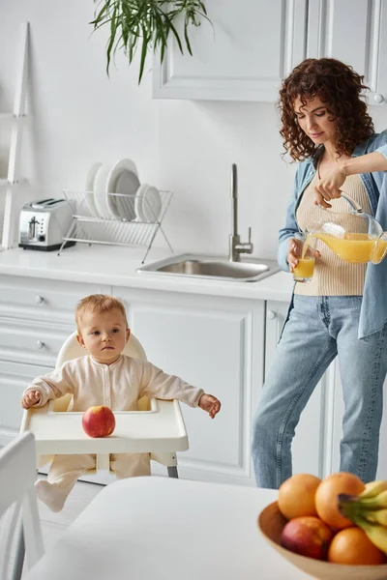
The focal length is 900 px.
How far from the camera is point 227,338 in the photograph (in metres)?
3.12

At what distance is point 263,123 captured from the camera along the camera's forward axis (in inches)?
138

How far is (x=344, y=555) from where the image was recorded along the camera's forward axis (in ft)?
3.71

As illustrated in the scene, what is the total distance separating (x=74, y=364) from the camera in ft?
7.84

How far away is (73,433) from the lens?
82.1 inches

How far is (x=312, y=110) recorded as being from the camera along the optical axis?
2375 millimetres

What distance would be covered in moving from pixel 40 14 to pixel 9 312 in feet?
4.27

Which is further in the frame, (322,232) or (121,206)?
(121,206)

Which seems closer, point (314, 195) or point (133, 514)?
point (133, 514)

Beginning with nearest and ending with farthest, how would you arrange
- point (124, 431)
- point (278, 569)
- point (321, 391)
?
1. point (278, 569)
2. point (124, 431)
3. point (321, 391)

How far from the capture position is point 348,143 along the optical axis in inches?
93.8

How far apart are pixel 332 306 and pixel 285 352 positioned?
7.6 inches

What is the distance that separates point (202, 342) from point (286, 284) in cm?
37

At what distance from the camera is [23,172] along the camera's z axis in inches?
156

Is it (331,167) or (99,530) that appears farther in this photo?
(331,167)

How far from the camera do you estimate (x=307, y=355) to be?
8.08 feet

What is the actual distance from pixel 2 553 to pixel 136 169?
249 cm

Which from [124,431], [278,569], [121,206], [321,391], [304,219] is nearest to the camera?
[278,569]

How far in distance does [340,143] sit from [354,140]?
0.04 meters

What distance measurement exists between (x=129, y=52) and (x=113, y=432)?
75.4 inches

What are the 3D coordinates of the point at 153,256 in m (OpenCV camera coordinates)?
(-0.16, -0.13, 3.59)

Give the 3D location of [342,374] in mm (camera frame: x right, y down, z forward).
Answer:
(406, 231, 2445)

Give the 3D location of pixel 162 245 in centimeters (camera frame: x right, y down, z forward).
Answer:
(-13, -19, 378)
